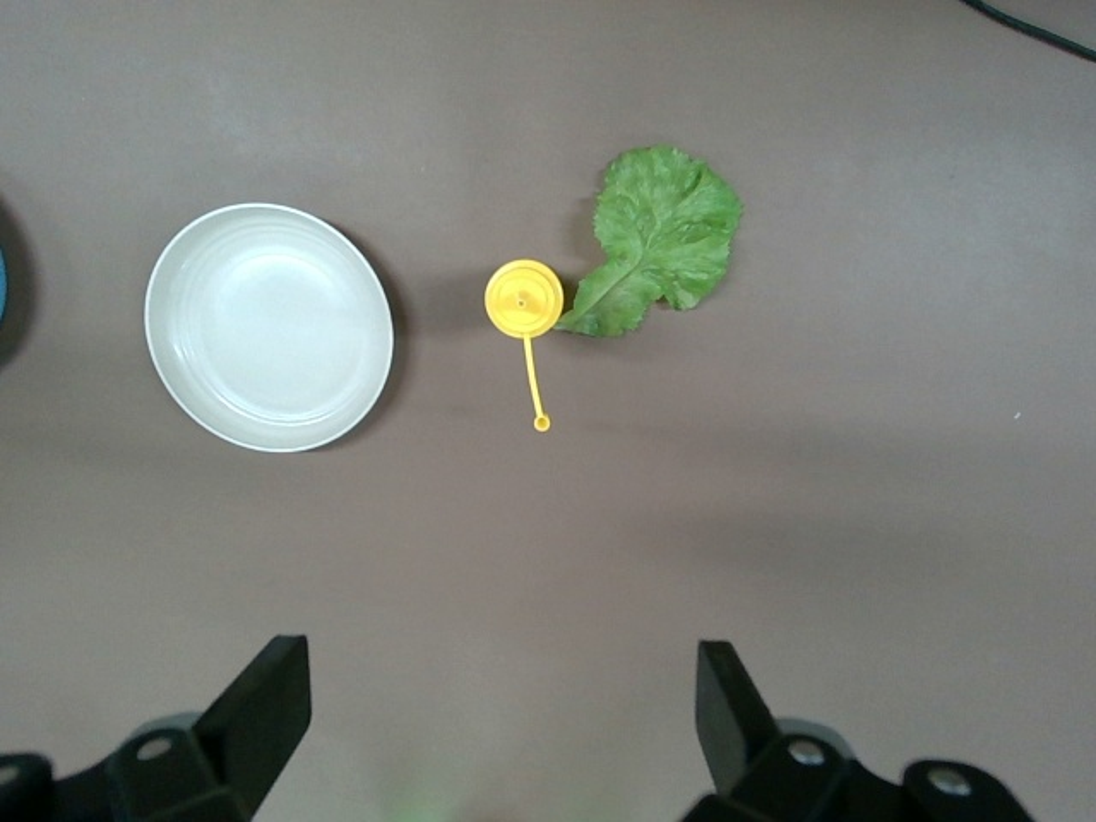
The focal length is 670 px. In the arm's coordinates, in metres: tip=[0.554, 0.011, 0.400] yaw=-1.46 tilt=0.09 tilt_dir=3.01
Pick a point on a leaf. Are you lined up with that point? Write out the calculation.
Leaf: pixel (668, 213)
Going straight down, the gripper lands at: (544, 389)
Offset right in the image ≈ 0.100 m
Offset up in the image ≈ 0.140 m
Image right, in the arm's axes = (cos(yaw), sin(yaw)) = (cos(-1.46), sin(-1.46)) = (0.111, -0.994)
Image up, in the arm's axes = (-sin(yaw), cos(yaw)) = (0.994, 0.111)
Move = offset right × image right + offset up × image up = 0.100 × (0.111, -0.994) + 0.140 × (0.994, 0.111) = (0.150, -0.084) m
New position = tip + move = (0.554, 0.011) + (0.150, -0.084) = (0.704, -0.073) m
Length of the move = √(0.150² + (-0.084)²) = 0.172 m
Lined up (within 0.02 m)? 0.172 ≥ 0.02, so no
